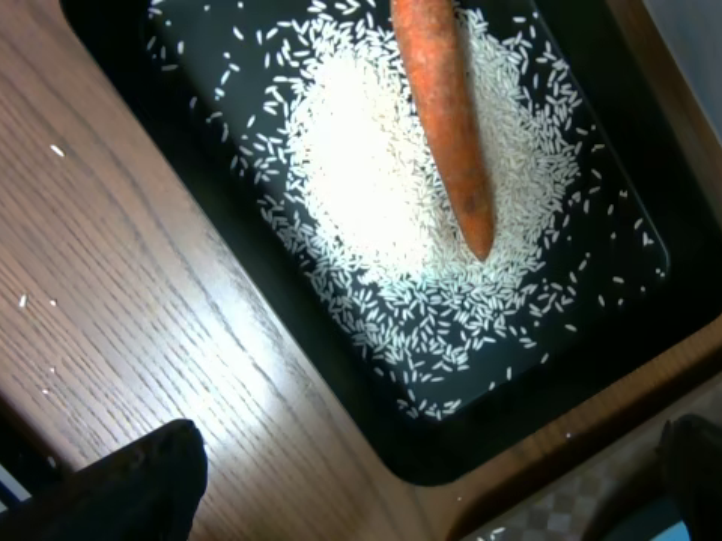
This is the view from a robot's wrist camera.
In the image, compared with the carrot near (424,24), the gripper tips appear lower.
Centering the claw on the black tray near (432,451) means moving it 0 cm right and 12 cm down.
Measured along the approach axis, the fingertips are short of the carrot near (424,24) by 16 cm.
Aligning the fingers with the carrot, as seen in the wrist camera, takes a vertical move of 8 cm up.
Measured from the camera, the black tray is 25 cm away.
